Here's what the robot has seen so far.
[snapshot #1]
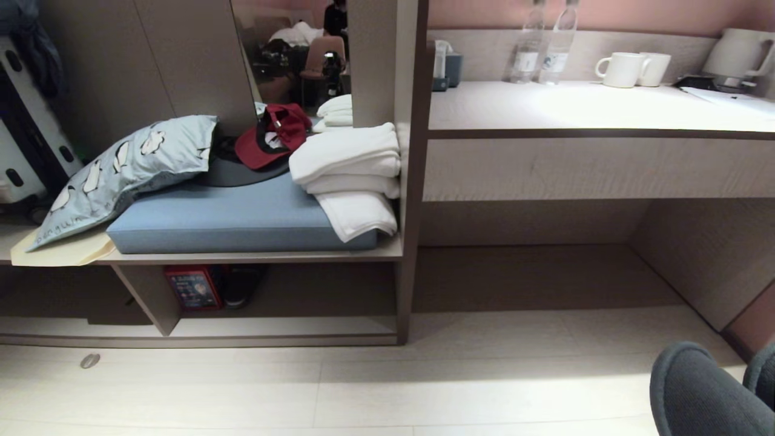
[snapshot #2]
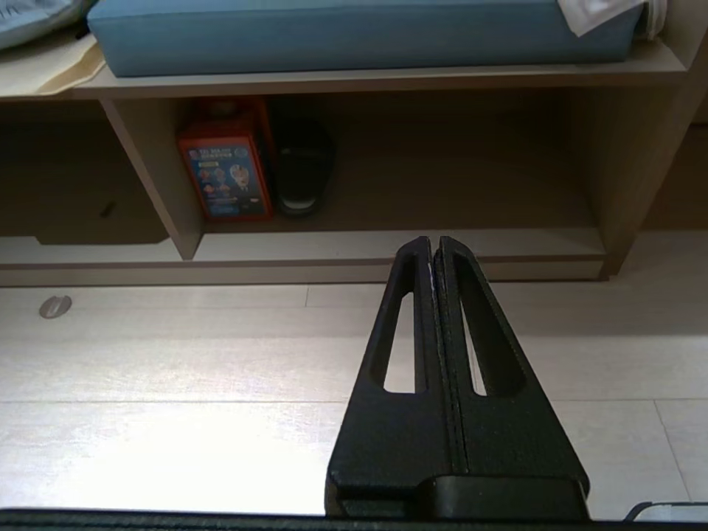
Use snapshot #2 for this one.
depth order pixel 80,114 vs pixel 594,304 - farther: Pixel 80,114
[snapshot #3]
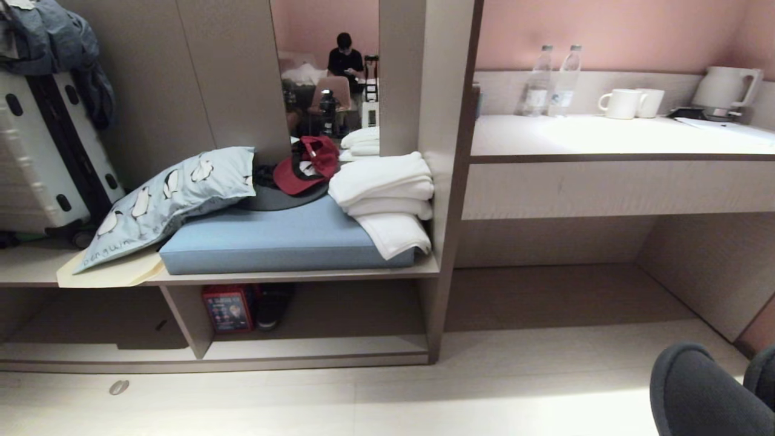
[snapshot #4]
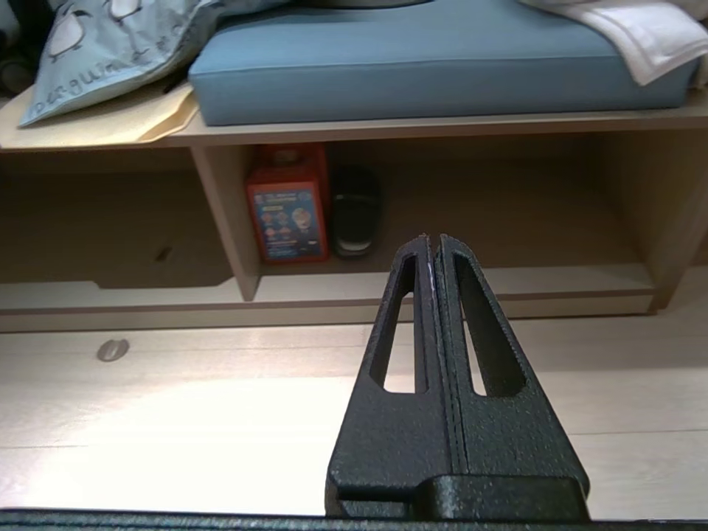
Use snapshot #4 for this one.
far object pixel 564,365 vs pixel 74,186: Pixel 74,186
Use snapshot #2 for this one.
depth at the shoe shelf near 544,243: 88.2 cm
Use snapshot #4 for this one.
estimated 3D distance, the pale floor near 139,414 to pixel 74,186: 69.9 cm
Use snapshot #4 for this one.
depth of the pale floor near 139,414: 87.7 cm
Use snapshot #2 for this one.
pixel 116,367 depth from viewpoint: 88.5 cm
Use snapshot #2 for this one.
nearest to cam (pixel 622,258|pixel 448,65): Pixel 448,65
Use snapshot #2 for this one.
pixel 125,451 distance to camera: 77.9 cm
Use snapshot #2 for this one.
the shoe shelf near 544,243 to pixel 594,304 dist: 14.7 cm
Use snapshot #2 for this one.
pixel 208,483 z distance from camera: 73.0 cm
